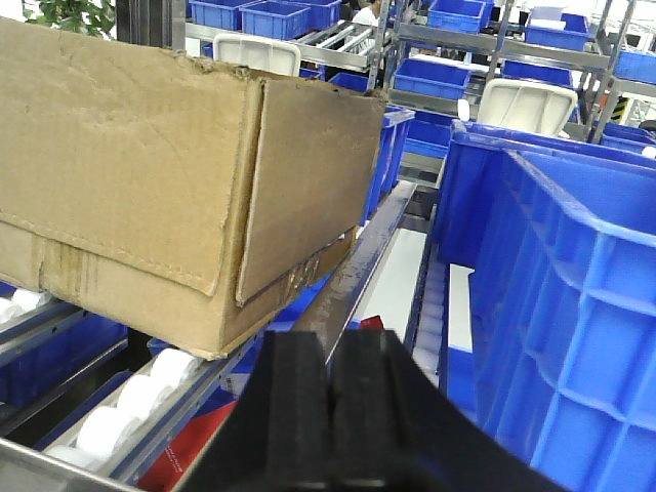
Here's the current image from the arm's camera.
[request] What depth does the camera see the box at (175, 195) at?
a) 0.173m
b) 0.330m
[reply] b)
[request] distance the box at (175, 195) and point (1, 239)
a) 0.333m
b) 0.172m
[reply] b)
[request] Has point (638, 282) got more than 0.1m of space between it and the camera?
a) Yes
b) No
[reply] a)
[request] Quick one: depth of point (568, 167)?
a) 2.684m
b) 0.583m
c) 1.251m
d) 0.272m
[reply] b)
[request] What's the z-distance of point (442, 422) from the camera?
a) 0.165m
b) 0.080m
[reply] b)
